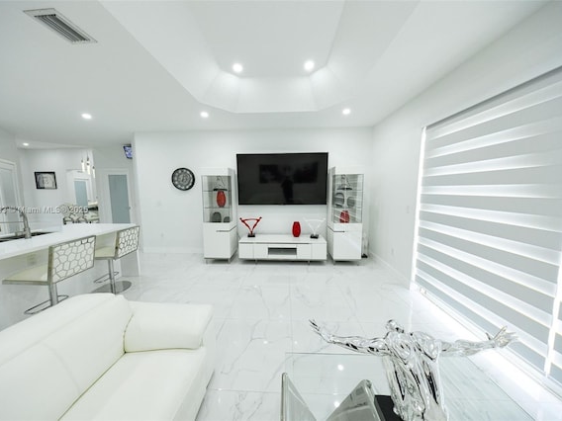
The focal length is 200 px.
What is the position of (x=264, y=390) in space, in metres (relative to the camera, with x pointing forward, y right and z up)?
(1.39, -0.12, -1.27)

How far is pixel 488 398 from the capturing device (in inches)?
40.9

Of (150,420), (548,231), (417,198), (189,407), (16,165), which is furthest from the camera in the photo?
(16,165)

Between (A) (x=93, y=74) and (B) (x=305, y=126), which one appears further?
(B) (x=305, y=126)

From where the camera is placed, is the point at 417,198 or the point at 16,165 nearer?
the point at 417,198

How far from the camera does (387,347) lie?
0.82 m

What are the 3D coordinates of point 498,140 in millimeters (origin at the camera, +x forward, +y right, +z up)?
(1729, 1862, 598)

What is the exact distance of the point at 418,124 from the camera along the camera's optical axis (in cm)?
264

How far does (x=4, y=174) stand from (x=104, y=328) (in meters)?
5.27

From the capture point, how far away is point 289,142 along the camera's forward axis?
13.0 ft

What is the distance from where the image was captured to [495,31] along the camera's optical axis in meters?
1.59

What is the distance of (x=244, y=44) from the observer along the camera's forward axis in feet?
7.48

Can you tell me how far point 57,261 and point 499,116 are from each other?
4.04 m

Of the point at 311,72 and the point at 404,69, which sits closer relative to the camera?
the point at 404,69

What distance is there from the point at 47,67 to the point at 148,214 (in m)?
2.82

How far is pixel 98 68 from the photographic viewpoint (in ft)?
6.62

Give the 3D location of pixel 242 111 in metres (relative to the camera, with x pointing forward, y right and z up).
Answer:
(3.12, -0.60, 1.57)

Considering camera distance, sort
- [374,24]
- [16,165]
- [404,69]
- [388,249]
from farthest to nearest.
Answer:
[16,165]
[388,249]
[404,69]
[374,24]

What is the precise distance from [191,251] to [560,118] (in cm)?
508

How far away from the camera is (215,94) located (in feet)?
9.34

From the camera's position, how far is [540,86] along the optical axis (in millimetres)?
1446

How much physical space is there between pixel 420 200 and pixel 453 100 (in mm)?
1155

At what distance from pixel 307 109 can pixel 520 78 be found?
2.18 meters
